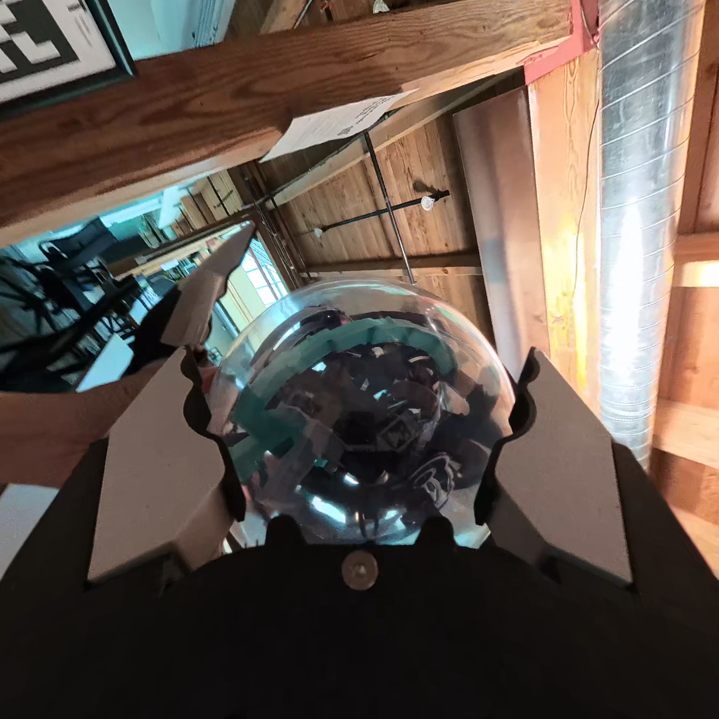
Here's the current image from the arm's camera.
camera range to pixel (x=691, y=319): 1907 mm
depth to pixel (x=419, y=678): 39 mm
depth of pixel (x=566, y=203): 1585 mm
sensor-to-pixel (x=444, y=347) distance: 136 mm
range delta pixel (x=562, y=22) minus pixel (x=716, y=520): -1316 mm
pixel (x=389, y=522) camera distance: 122 mm
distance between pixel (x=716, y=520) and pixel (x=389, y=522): 3997 mm
